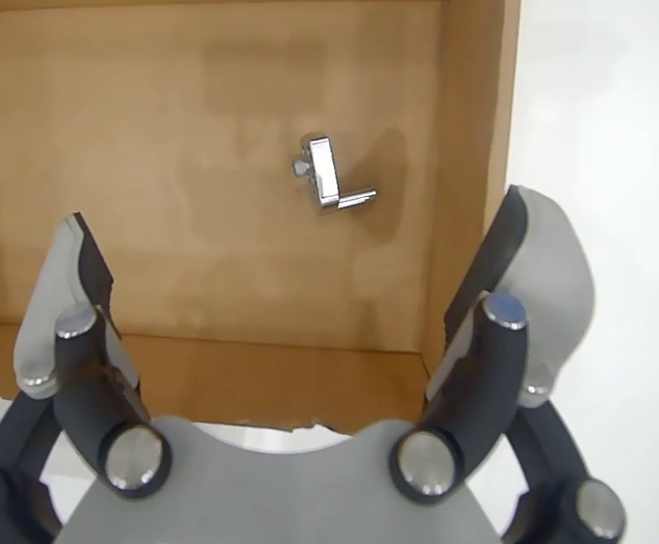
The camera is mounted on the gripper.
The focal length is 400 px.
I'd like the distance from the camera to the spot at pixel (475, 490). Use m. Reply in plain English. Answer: The range from the camera to the spot at pixel (475, 490) is 0.302 meters.
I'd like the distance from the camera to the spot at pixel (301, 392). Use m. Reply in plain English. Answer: The range from the camera to the spot at pixel (301, 392) is 0.224 meters.
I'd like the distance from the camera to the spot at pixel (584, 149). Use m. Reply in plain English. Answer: The range from the camera to the spot at pixel (584, 149) is 0.224 meters.
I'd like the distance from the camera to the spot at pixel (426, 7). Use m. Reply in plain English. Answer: The range from the camera to the spot at pixel (426, 7) is 0.191 meters.
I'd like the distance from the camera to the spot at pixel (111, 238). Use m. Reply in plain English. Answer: The range from the camera to the spot at pixel (111, 238) is 0.228 meters.
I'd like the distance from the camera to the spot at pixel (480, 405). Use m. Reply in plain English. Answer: The range from the camera to the spot at pixel (480, 405) is 0.077 meters.
